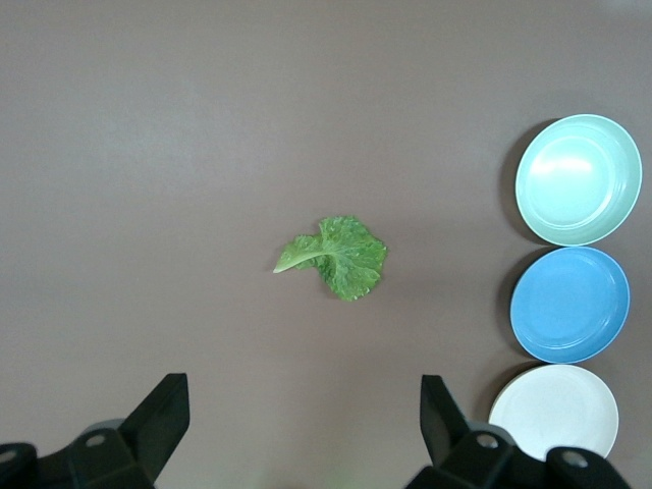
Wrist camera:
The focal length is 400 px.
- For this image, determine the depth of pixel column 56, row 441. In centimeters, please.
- 65.3 centimeters
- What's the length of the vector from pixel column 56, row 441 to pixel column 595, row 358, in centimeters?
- 92.3 centimeters
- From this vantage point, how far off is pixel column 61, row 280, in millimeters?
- 607 millimeters
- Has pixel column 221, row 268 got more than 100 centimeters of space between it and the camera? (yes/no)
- no
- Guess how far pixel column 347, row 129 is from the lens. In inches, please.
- 23.2 inches
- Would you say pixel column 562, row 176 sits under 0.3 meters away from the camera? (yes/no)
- no
